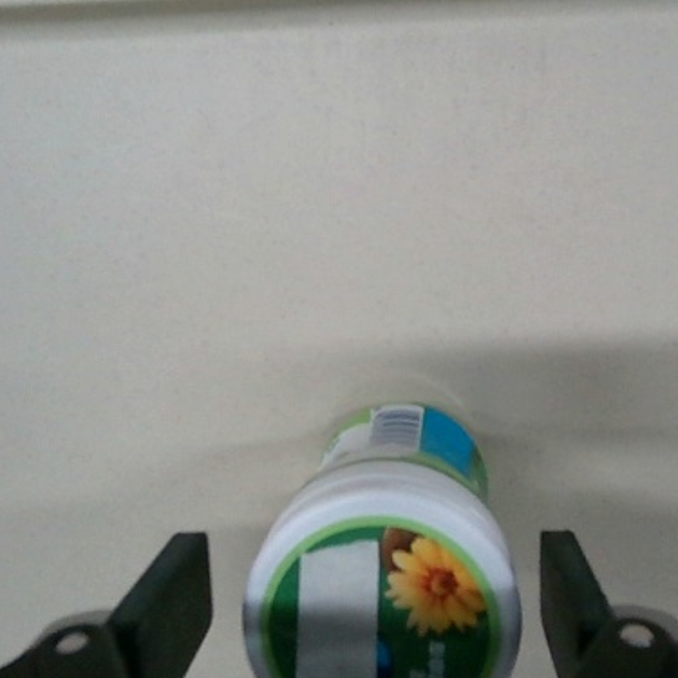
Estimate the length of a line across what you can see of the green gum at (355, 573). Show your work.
Physical size ≈ 5.1 cm
Opposite edges: (250, 573), (512, 573)
Size in pixels = 512 - 250 = 262 px
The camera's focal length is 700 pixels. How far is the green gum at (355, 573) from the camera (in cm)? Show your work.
Depth = focal length · physical size / size in pixels = 700 · 5.1 / 262 = 13.6 cm
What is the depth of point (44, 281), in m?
0.211
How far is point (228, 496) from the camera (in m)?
0.216
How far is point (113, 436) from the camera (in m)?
0.215
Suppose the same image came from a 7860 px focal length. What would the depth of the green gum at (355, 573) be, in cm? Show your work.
Depth = focal length · physical size / size in pixels = 7860 · 5.1 / 262 = 153.0 cm
